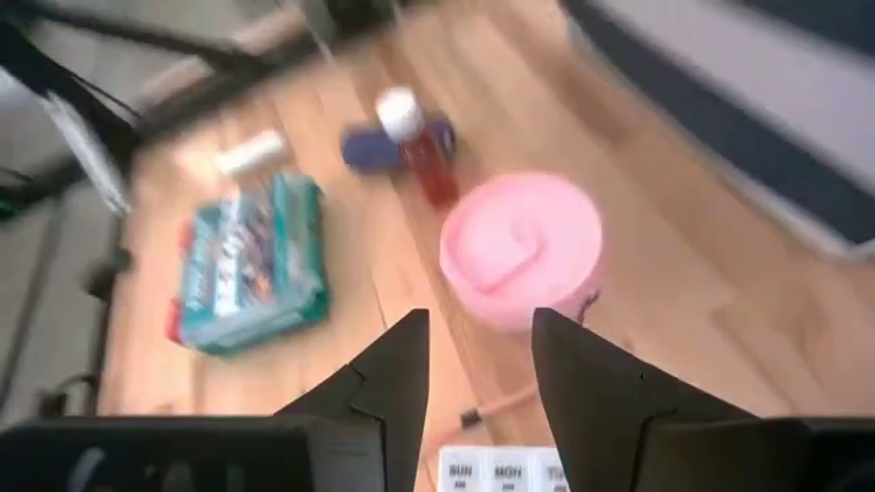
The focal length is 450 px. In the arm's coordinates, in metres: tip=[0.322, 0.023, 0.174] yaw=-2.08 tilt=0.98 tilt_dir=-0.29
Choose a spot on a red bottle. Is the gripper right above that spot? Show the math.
Red bottle: pixel (399, 111)
Where the gripper would land: (555, 452)
Gap right in the picture ~ -0.066 m
Gap up in the picture ~ 0.207 m
Picture right, in the arm's axes = (cos(yaw), sin(yaw)) = (cos(-2.08), sin(-2.08)) = (-0.487, -0.873)
Picture up, in the arm's axes = (-sin(yaw), cos(yaw)) = (0.873, -0.487)
Move = gap right * picture right + gap up * picture up = -0.066 * (-0.487, -0.873) + 0.207 * (0.873, -0.487) = (0.213, -0.043) m
Goal = tip + move = (0.322, 0.023) + (0.213, -0.043) = (0.535, -0.020) m
Length of the move = sqrt(0.213**2 + (-0.043)**2) = 0.217 m
Lined up (within 0.02 m)? 0.217 >= 0.02, so no
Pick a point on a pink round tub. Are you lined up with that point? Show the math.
Pink round tub: pixel (521, 234)
Where the gripper would land: (555, 452)
Gap right in the picture ~ 0.004 m
Gap up in the picture ~ 0.100 m
Picture right, in the arm's axes = (cos(yaw), sin(yaw)) = (cos(-2.08), sin(-2.08)) = (-0.487, -0.873)
Picture up, in the arm's axes = (-sin(yaw), cos(yaw)) = (0.873, -0.487)
Move = gap right * picture right + gap up * picture up = 0.004 * (-0.487, -0.873) + 0.100 * (0.873, -0.487) = (0.085, -0.052) m
Goal = tip + move = (0.322, 0.023) + (0.085, -0.052) = (0.407, -0.029) m
Length of the move = sqrt(0.085**2 + (-0.052)**2) = 0.100 m
Lined up (within 0.02 m)? 0.100 >= 0.02, so no
